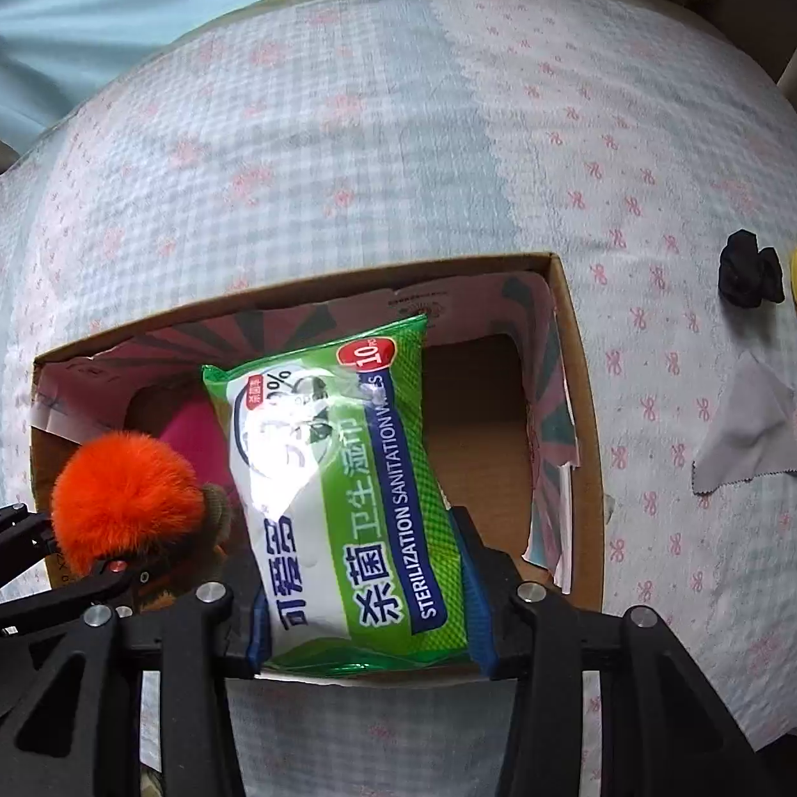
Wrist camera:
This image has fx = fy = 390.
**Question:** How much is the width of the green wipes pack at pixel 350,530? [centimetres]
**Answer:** Best guess: 4.8 cm.

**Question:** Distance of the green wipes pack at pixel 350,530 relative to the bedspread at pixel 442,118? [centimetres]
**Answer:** Roughly 31.7 cm.

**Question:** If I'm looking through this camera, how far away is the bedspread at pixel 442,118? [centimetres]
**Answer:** 24.5 cm, roughly.

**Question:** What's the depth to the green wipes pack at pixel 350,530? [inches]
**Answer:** The green wipes pack at pixel 350,530 sits about 3.5 in away.

